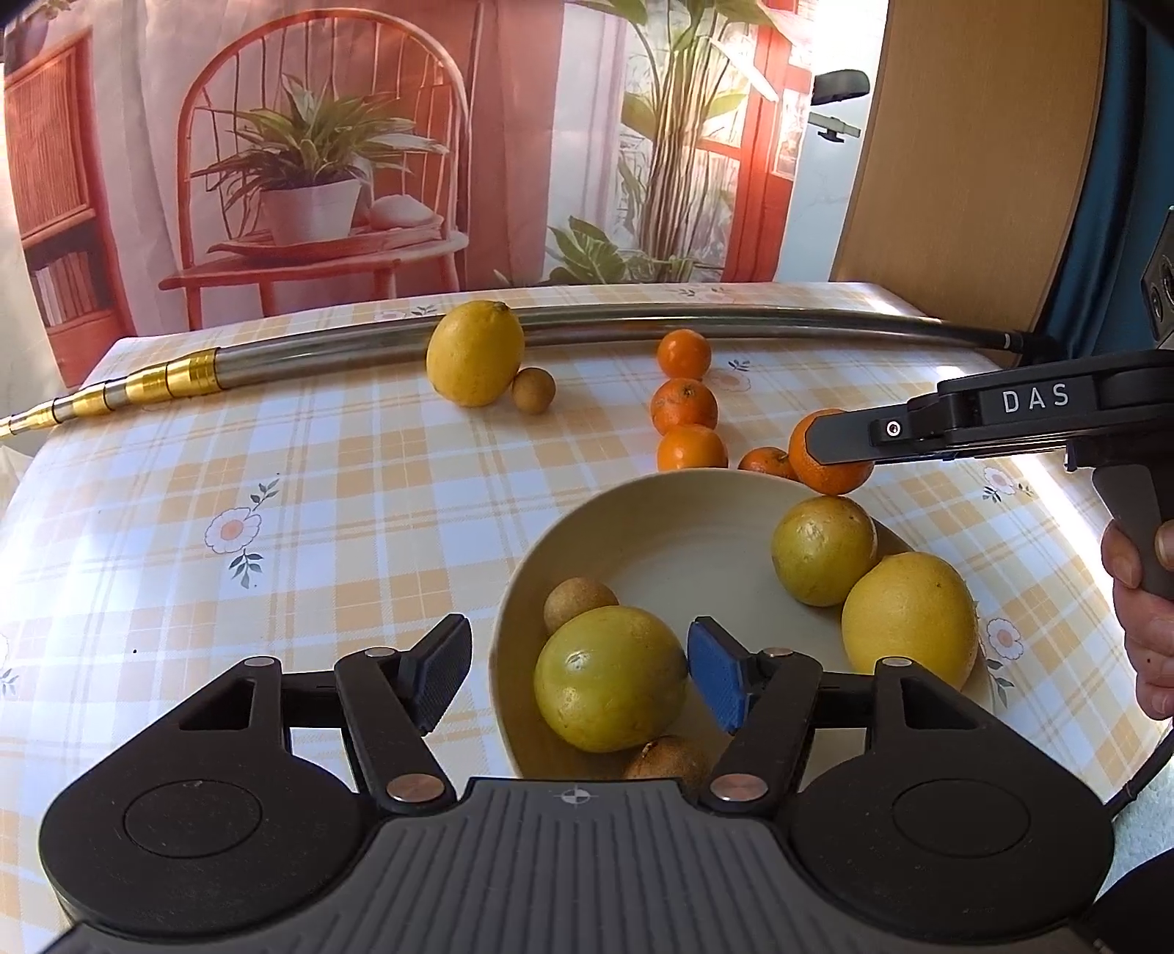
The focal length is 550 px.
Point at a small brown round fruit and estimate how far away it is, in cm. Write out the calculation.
Pixel: (532, 392)
Edges: (525, 413), (540, 368)
Size in the image = sqrt((540 - 525)**2 + (413 - 368)**2) = 47 px
Actual size ~ 2.8 cm
Distance = focal length * actual size / size in the image = 550 * 2.8 / 47 = 32.8 cm
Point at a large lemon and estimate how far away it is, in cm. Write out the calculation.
Pixel: (475, 346)
Edges: (450, 401), (500, 302)
Size in the image = sqrt((500 - 450)**2 + (401 - 302)**2) = 111 px
Actual size ~ 6.1 cm
Distance = focal length * actual size / size in the image = 550 * 6.1 / 111 = 30.2 cm
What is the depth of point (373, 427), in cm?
29.9
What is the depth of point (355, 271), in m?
0.685
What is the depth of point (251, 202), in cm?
56.9
